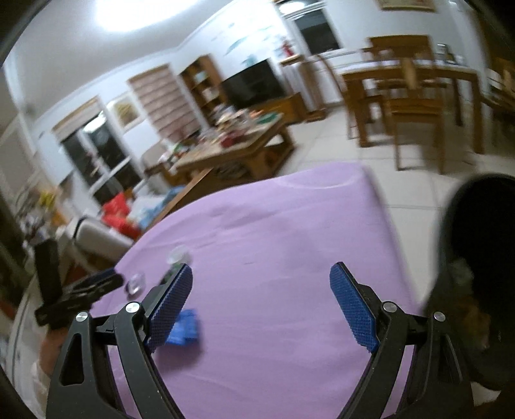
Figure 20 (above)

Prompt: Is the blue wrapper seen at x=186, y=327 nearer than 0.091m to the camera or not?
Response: no

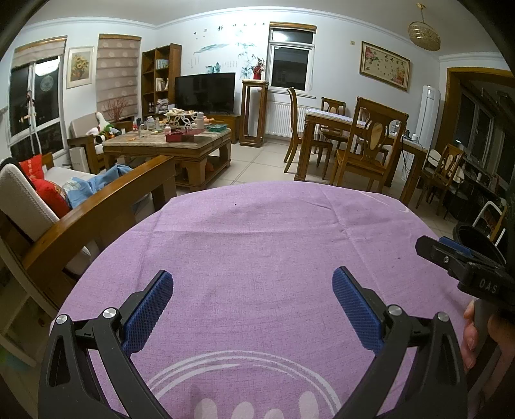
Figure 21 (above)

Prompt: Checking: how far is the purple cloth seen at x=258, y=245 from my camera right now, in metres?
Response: 0.224

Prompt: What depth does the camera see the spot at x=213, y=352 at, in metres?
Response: 0.122

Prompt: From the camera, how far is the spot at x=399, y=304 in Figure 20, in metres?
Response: 0.124

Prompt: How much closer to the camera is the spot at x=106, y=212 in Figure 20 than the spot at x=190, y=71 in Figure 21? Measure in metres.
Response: 0.852

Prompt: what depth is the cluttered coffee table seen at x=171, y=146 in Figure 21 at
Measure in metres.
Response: 1.449

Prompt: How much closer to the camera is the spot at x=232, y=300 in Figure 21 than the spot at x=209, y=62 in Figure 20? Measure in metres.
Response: 2.853

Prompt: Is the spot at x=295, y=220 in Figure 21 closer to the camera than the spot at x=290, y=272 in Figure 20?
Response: no

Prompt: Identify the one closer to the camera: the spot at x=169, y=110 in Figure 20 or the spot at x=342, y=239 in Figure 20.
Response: spot at x=342, y=239 in Figure 20

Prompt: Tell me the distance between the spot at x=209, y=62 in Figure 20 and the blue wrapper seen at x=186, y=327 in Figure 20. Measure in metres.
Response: 4.354

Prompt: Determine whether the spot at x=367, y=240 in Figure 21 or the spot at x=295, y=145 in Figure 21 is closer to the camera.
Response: spot at x=367, y=240 in Figure 21

